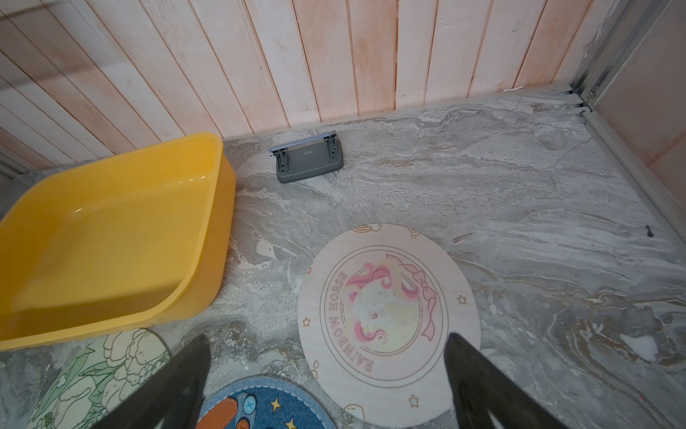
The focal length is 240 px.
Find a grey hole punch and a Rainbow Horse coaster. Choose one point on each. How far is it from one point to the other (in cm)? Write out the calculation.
Grey hole punch: pixel (308, 161), depth ≈ 36.6 cm
Rainbow Horse coaster: pixel (390, 316), depth ≈ 24.5 cm
Gap in the image plane ≈ 19.6 cm
Depth gap = 36.6 − 24.5 = 12.1 cm
Distance = √(gap in the image plane² + depth gap²) = √(19.6² + 12.1²) = 23.0 cm
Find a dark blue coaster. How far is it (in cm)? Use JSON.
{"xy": [260, 405], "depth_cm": 23.0}
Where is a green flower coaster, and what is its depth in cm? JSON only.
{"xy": [104, 374], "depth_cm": 28.1}
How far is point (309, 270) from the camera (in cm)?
29.0
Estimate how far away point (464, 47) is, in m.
0.34
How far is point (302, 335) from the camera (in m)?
0.25
